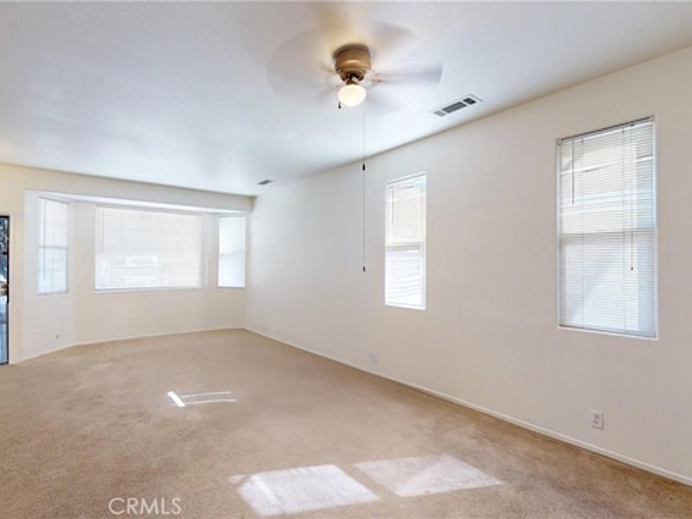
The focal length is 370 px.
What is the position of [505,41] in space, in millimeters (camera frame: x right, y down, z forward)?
(927, -1285, 2251)

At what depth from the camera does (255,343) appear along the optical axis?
6.12 metres

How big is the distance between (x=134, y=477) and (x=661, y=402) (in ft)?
11.0

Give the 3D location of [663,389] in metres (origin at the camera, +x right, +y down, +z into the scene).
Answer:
(1.99, 0.82, 2.48)

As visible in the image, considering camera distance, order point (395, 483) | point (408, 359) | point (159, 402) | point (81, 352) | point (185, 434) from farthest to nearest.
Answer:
1. point (81, 352)
2. point (408, 359)
3. point (159, 402)
4. point (185, 434)
5. point (395, 483)

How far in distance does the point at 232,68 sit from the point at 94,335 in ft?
18.1

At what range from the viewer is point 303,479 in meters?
2.31

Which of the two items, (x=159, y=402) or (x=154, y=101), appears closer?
(x=154, y=101)

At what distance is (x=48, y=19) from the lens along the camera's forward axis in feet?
6.18

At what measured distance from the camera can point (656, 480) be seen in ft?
7.94

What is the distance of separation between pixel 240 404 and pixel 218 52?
9.66 feet

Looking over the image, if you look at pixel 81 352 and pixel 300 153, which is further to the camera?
pixel 81 352

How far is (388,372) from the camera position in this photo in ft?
14.3

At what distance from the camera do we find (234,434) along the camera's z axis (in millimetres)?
2867

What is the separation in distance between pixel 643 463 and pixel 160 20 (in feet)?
13.0

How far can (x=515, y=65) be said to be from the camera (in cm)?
255

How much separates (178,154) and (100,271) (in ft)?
10.2

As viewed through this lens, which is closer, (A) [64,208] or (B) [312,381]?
(B) [312,381]

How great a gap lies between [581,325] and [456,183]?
63.2 inches

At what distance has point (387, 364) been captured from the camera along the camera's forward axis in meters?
4.38

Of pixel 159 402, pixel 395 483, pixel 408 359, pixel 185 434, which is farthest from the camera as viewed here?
pixel 408 359

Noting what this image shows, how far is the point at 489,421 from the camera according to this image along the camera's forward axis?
3.24 meters

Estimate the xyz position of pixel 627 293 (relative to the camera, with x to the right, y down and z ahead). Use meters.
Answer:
(1.92, 0.23, 2.68)
